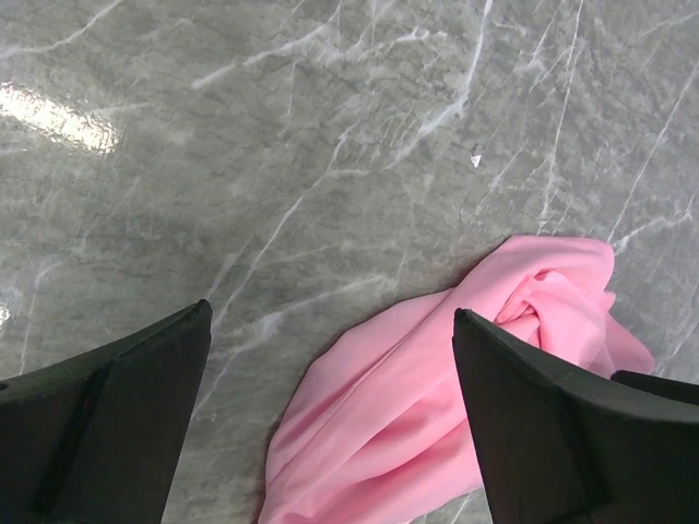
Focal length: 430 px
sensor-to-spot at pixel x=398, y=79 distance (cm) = 26.3
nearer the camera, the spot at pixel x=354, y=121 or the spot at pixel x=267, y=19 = spot at pixel x=267, y=19
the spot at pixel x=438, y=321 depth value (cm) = 27.1
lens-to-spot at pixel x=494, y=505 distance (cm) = 10.8
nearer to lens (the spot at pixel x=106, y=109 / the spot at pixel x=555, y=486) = spot at pixel x=555, y=486
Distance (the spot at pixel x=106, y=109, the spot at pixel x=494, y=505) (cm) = 21.1
